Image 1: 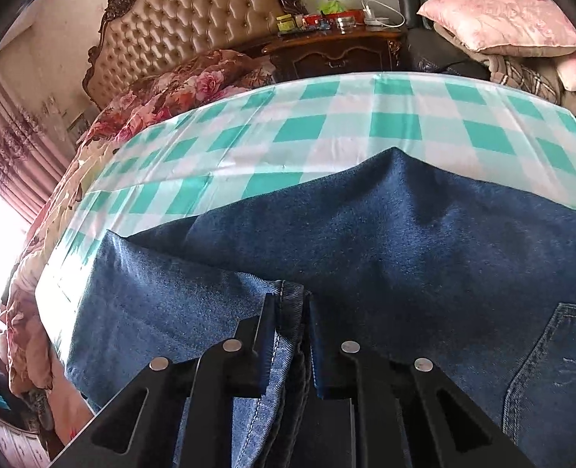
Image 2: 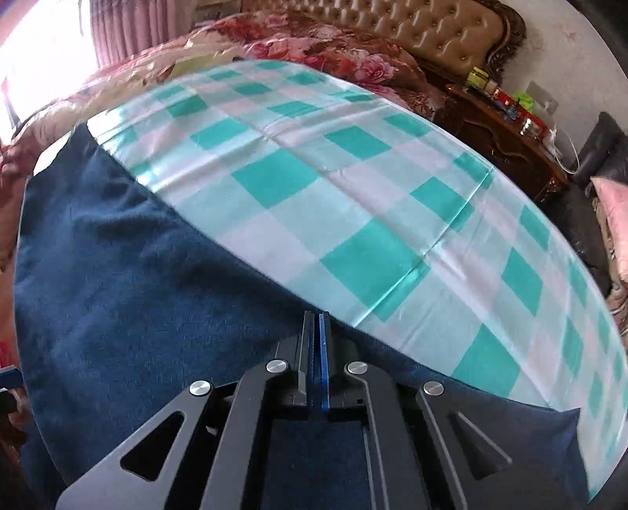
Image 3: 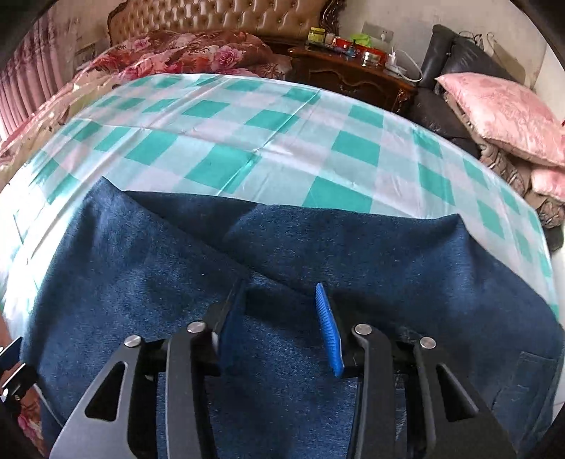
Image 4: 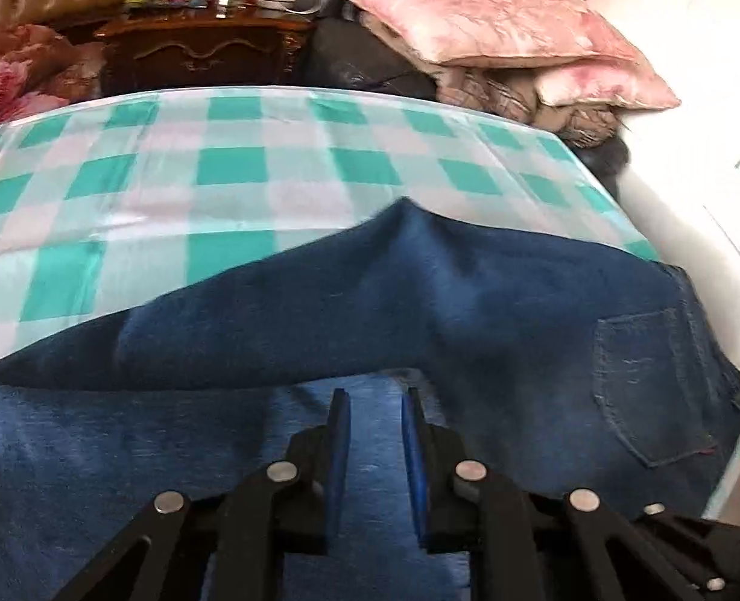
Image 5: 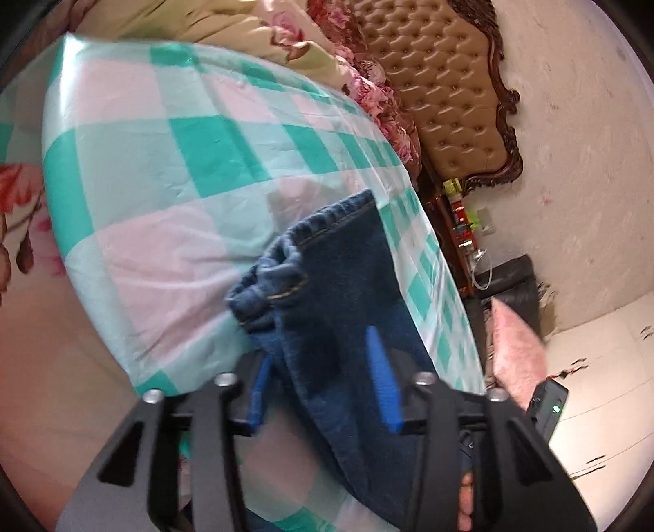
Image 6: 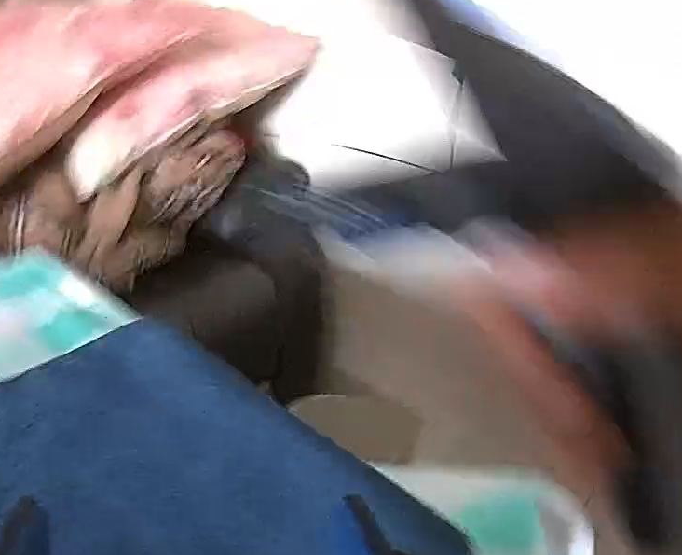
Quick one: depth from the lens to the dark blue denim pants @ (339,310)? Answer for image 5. around 137 mm
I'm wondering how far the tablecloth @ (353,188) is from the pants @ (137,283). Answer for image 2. around 179 mm
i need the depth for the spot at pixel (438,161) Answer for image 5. around 1247 mm
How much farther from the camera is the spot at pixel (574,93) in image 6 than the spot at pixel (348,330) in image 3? 35 mm
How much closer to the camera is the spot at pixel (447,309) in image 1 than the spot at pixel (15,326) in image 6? 283 mm
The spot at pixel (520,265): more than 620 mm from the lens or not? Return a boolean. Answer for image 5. true
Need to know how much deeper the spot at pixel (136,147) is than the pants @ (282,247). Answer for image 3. around 77 mm
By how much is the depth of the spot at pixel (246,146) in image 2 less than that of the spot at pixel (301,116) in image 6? 838 mm
